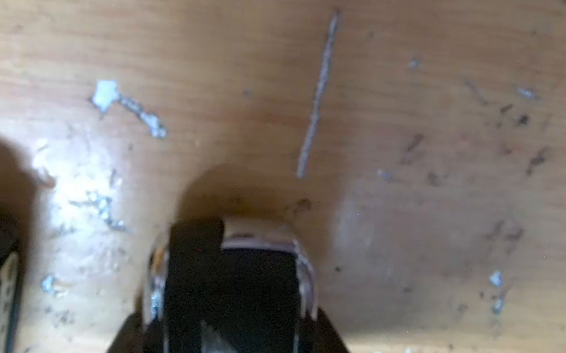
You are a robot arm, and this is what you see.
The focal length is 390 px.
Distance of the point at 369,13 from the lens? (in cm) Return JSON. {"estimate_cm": 7.3}
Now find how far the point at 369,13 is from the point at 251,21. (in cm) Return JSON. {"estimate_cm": 2.2}
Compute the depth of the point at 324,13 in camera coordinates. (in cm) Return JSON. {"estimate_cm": 7.1}
